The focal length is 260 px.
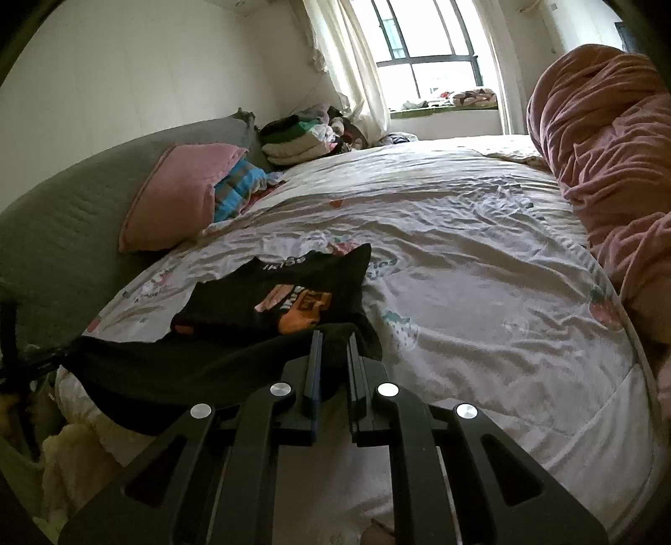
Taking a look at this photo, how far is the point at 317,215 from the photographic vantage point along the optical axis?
2.313ft

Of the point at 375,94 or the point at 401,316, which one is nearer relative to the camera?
the point at 401,316

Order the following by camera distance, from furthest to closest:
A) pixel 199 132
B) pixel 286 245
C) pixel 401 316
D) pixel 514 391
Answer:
1. pixel 199 132
2. pixel 286 245
3. pixel 401 316
4. pixel 514 391

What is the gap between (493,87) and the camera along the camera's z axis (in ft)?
6.021

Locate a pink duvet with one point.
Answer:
[604,159]

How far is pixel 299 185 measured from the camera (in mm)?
1191

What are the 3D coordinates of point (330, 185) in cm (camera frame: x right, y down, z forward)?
(-1.3, -37.4, 101.7)

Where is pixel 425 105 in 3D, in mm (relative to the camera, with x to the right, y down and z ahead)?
(1025, -1901, 2290)

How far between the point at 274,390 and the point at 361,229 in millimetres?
530

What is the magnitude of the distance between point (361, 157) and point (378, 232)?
1.026 metres

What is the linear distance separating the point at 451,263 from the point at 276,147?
6.041 ft

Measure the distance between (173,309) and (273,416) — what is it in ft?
1.901

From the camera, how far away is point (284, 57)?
2089mm

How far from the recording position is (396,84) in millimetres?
2575

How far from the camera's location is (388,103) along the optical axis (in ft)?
7.798

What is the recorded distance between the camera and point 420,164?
0.971 m

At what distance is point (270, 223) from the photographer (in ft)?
2.530

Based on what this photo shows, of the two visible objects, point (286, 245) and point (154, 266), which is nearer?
point (286, 245)
